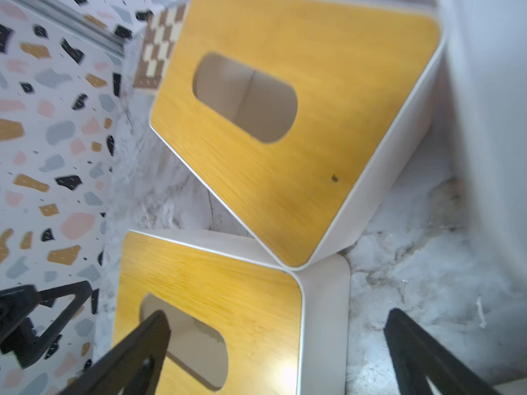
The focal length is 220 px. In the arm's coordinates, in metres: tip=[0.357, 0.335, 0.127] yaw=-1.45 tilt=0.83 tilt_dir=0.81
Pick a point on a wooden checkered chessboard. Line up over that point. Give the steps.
Wooden checkered chessboard: pixel (161, 33)
Spot straight below the gripper: (305, 306)
Offset right in the picture ~ -0.281 m
Offset up in the picture ~ 0.327 m
Picture right, in the arm's axes = (cos(yaw), sin(yaw)) = (cos(-1.45), sin(-1.45)) = (0.121, -0.993)
Picture up, in the arm's axes = (-sin(yaw), cos(yaw)) = (0.993, 0.121)
Move = offset right * picture right + offset up * picture up = -0.281 * (0.121, -0.993) + 0.327 * (0.993, 0.121) = (0.291, 0.319) m
Target = tip + move = (0.357, 0.335) + (0.291, 0.319) = (0.648, 0.654) m
Distance to move = sqrt(0.291**2 + 0.319**2) = 0.432 m
Lined up to begin with (within 0.02 m)? 0.432 >= 0.02, so no
